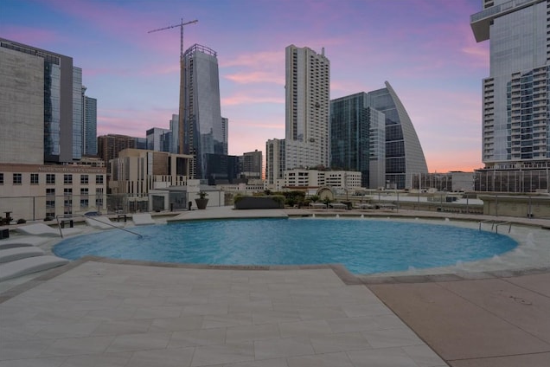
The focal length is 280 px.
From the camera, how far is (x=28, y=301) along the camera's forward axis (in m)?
4.67

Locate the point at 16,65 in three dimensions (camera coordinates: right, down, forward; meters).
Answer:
(-67.17, -30.73, 72.81)

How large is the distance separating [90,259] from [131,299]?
3.61 metres

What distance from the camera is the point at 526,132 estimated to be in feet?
255

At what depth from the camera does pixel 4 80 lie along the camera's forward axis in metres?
70.1

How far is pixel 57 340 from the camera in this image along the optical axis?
11.5ft

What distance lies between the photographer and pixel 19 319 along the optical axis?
158 inches

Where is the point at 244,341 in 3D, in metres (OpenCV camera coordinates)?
(-0.38, 1.95, 3.45)

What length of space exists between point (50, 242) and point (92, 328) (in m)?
8.75

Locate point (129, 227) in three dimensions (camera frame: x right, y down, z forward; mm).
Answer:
(-7695, 2303, 14747)

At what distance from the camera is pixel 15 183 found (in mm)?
48671

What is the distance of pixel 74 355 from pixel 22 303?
234 centimetres

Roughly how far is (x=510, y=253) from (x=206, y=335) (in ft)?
32.3

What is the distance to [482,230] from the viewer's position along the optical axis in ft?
45.3

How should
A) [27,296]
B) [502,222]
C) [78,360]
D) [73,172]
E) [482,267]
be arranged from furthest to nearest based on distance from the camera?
[73,172], [502,222], [482,267], [27,296], [78,360]

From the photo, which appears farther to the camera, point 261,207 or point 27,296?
point 261,207

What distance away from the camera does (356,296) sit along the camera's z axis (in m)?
4.85

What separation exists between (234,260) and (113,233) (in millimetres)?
6785

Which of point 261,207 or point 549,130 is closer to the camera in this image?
point 261,207

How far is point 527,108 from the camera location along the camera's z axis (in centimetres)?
7844

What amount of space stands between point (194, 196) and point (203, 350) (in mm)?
22055

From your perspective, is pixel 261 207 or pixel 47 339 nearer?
pixel 47 339

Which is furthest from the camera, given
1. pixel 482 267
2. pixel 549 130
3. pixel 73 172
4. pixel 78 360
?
pixel 549 130
